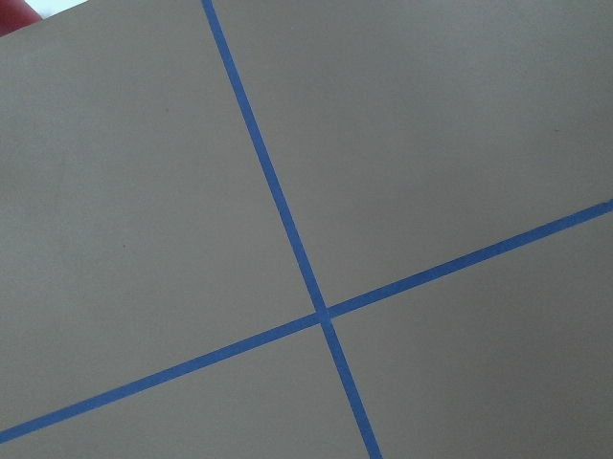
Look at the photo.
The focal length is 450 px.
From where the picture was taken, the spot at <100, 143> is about 447 mm away.
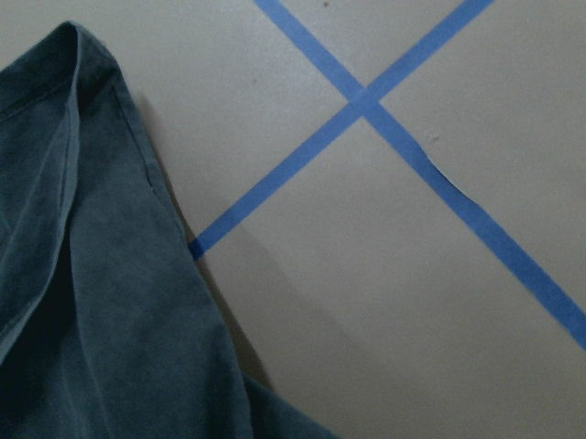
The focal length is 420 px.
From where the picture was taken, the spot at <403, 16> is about 208 mm away.
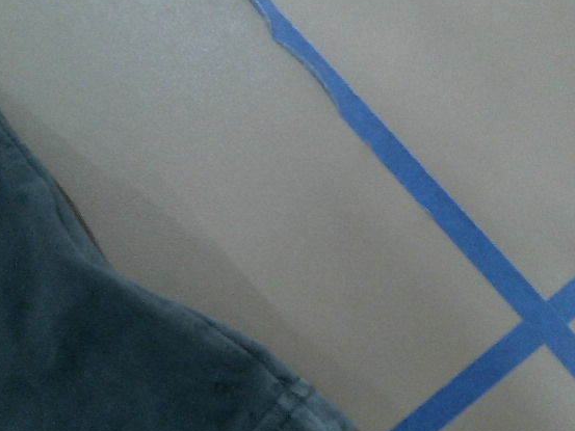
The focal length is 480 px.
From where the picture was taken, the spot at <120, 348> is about 168 mm away.
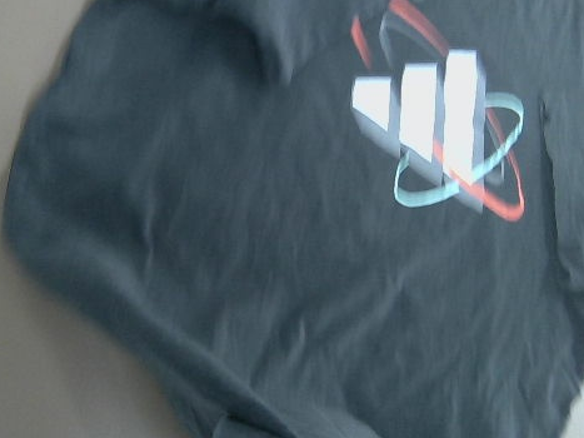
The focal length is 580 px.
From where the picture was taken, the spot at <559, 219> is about 568 mm away.
